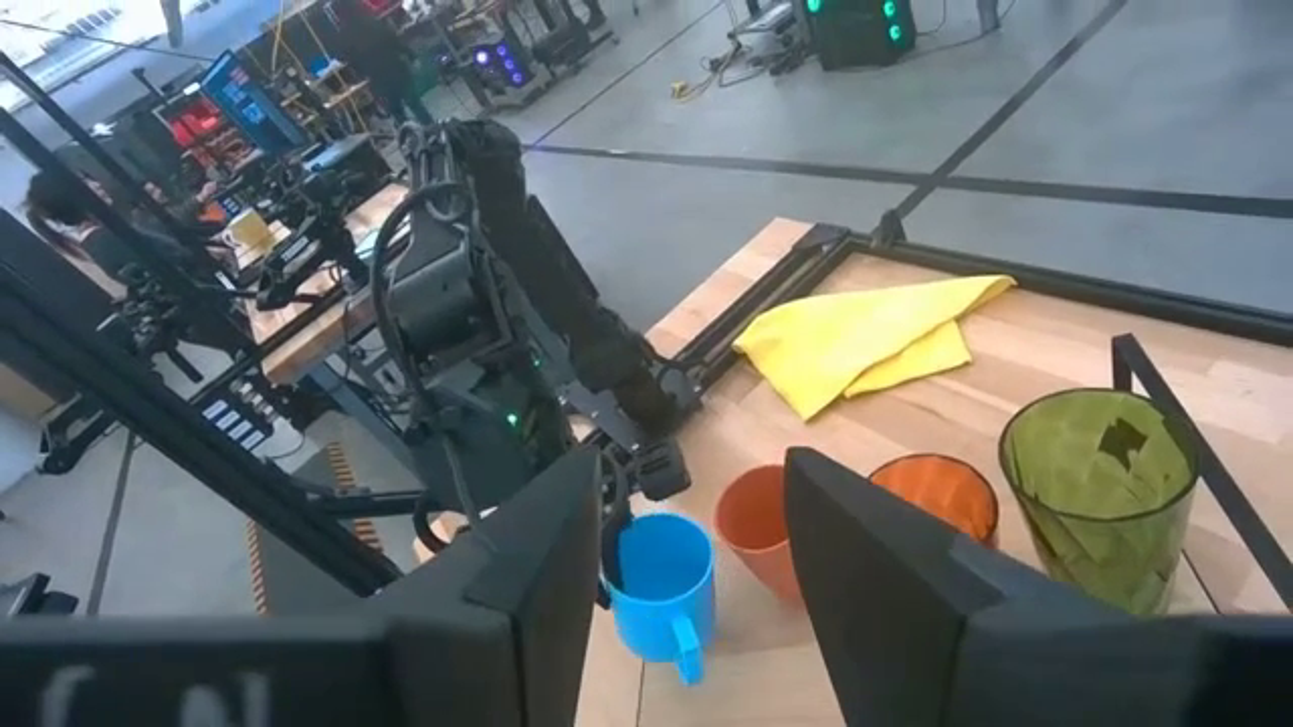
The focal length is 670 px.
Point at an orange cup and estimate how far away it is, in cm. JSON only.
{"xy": [932, 481], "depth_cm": 45.4}
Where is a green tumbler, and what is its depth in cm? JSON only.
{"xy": [1098, 451], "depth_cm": 39.2}
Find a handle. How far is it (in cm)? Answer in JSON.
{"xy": [683, 629], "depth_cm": 48.3}
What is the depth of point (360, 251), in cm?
205.3
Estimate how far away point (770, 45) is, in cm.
455.4
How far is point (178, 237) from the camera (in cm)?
204.1
